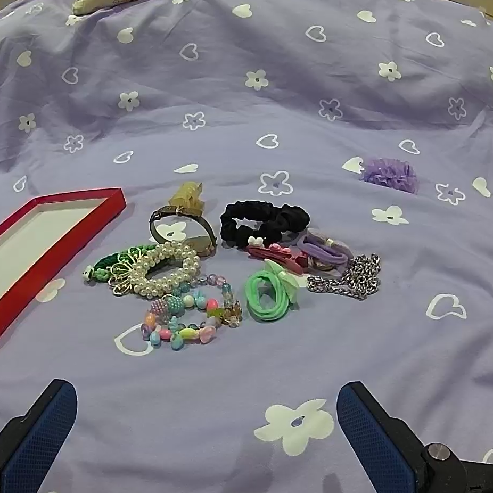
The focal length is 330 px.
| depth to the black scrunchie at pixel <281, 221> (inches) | 11.6 |
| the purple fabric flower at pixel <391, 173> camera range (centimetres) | 33.0 |
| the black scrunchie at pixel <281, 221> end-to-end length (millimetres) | 83 |
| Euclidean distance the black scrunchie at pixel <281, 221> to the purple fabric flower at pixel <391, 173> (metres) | 0.174 |
